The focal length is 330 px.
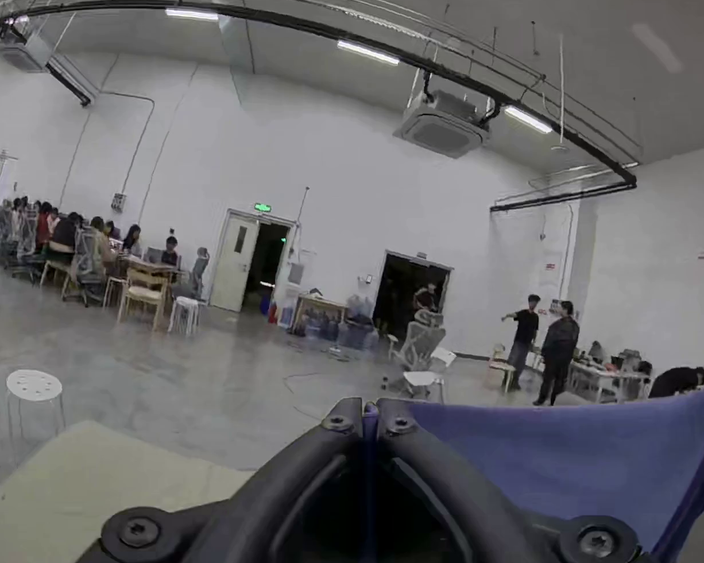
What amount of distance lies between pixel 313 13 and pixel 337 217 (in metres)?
4.08

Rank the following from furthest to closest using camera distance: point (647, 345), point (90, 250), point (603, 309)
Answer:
point (603, 309)
point (647, 345)
point (90, 250)

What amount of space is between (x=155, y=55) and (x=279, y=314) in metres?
7.04

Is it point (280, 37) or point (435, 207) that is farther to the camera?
point (435, 207)

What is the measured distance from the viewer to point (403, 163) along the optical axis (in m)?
7.07

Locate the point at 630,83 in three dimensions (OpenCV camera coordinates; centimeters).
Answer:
(444.4, -313.6, 326.0)

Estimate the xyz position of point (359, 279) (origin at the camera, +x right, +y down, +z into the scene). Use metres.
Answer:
(0.165, -0.048, 7.047)

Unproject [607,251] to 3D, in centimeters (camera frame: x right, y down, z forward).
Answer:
(599.4, -61.4, 610.5)

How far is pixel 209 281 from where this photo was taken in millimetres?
6481

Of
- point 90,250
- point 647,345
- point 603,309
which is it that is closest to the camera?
point 90,250

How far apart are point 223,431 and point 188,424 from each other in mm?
265

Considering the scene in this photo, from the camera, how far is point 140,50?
5.54m

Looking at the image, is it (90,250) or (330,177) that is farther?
(330,177)

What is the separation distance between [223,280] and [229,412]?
452.5cm

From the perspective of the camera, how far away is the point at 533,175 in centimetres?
776.3

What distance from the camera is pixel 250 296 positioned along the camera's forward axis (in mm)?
6901

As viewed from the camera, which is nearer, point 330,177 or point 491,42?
point 491,42

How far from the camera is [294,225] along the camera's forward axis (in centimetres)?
673.1

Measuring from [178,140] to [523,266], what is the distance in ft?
29.31

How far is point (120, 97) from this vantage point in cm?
577.5

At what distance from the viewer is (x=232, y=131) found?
638.0 centimetres

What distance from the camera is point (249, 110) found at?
6.41 meters

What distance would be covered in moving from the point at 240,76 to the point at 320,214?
3.52 meters
